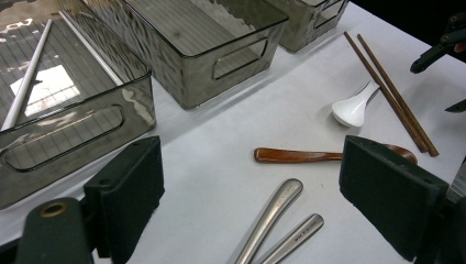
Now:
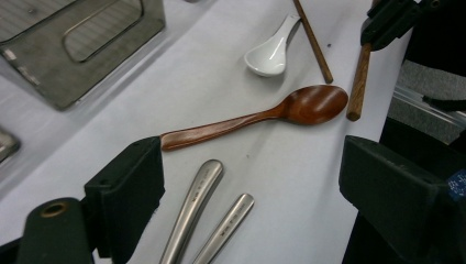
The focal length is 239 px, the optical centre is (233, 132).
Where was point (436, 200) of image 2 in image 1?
on the gripper
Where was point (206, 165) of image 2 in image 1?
[289, 181]
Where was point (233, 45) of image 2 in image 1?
[320, 94]
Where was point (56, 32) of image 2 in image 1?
[214, 57]
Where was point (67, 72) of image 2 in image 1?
[205, 83]
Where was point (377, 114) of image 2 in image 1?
hidden
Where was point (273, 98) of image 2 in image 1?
hidden
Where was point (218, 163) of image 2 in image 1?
[299, 183]
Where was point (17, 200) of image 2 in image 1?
hidden
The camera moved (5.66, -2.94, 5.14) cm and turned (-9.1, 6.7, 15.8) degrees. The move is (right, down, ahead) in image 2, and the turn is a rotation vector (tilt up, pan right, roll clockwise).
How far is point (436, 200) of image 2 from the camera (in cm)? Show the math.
In image 1: it moves with the camera, so can't triangulate
Depth by eye ≈ 6.1 cm
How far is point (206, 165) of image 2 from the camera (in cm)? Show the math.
In image 1: (289, 181)
Lens distortion: small
With the camera's turn undone = (289, 181) rotated by (9.1, -6.7, -15.8) degrees = (265, 130)
Shift in x = 265 - 206 = 59 px
Pixels from centre = 265 - 233 = 32 px
Depth = (focal length × move right - pixels from centre × move ahead) / shift = (239 × 5.66 - 32 × 5.14) / 59 = (1352.74 - 164.48) / 59 = 1188.26 / 59 = 20.1 cm
